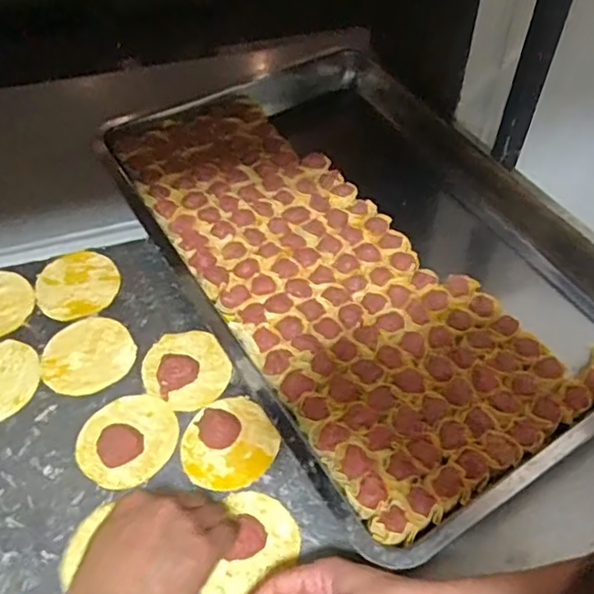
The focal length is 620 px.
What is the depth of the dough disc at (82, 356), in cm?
59.2
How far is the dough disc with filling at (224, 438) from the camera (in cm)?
54.0
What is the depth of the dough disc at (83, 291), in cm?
64.2
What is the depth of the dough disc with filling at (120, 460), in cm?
54.3
